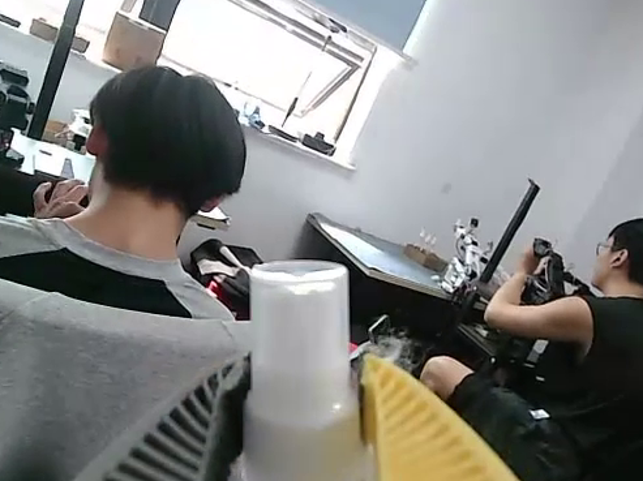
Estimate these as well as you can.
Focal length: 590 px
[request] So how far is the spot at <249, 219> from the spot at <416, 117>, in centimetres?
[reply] My estimate is 83cm.
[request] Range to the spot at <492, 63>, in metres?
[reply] About 2.56m from the camera.
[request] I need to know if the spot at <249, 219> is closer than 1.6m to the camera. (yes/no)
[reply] no
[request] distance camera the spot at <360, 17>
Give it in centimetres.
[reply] Roughly 213cm from the viewpoint.
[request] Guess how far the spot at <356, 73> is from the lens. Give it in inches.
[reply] The camera is 92in from the spot at <356, 73>.
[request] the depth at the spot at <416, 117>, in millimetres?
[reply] Around 2522mm.
